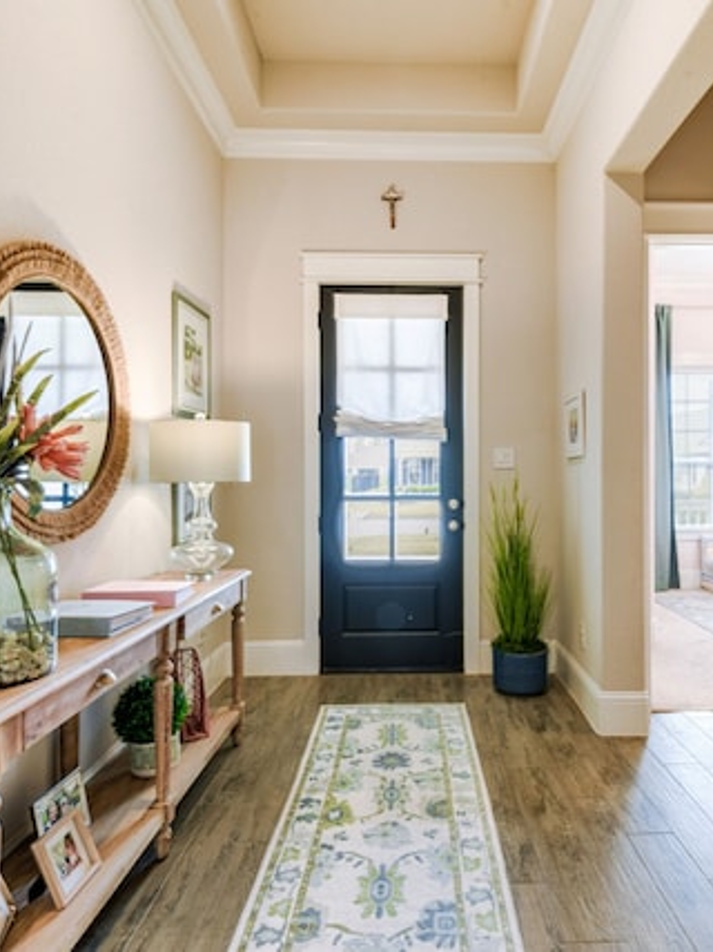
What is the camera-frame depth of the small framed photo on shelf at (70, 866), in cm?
158.4
